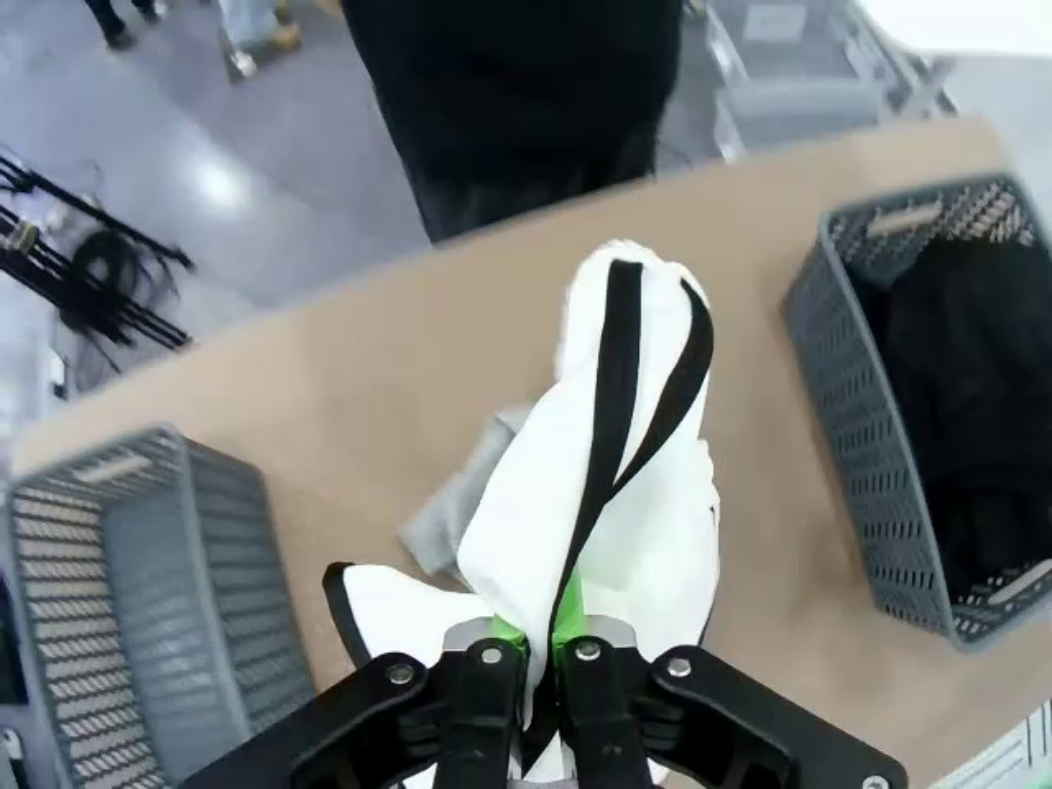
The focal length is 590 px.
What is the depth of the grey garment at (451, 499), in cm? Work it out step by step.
Physical size ≈ 12.4 cm
Edges: (421, 564), (490, 417)
Size in pixels = √((490 - 421)² + (564 - 417)²) = 162 px
Depth = focal length · physical size / size in pixels = 590 · 12.4 / 162 = 45.2 cm
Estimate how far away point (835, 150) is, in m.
0.479
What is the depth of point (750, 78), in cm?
137.9
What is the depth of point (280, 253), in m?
1.522
